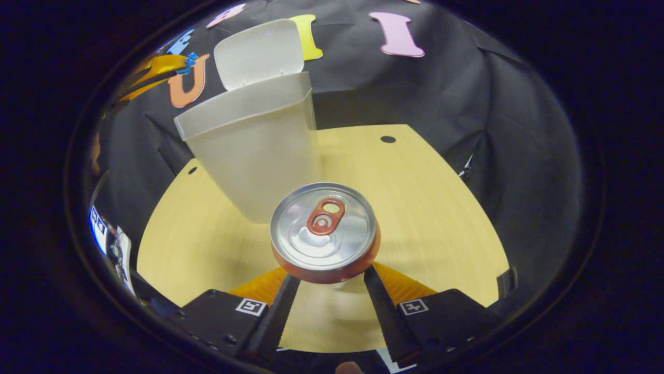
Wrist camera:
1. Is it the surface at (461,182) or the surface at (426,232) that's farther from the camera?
The surface at (461,182)
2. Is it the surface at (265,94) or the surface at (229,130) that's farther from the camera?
The surface at (229,130)
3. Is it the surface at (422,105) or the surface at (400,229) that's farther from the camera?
The surface at (422,105)
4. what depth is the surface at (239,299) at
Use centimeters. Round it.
Approx. 6 centimeters
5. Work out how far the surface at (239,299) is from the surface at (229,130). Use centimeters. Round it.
Approx. 22 centimeters
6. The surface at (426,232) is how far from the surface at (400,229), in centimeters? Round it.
Approx. 5 centimeters
